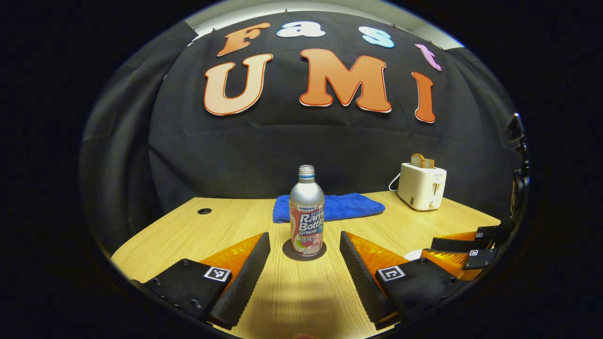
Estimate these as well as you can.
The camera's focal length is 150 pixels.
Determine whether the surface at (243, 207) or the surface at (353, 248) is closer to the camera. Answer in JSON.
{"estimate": "surface at (353, 248)"}
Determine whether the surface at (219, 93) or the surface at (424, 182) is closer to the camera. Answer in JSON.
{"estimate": "surface at (424, 182)"}
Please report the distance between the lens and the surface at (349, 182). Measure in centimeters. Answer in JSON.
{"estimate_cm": 57.2}
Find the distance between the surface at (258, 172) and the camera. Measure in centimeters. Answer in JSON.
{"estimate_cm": 53.6}
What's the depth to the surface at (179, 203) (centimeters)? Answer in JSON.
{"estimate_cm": 54.5}
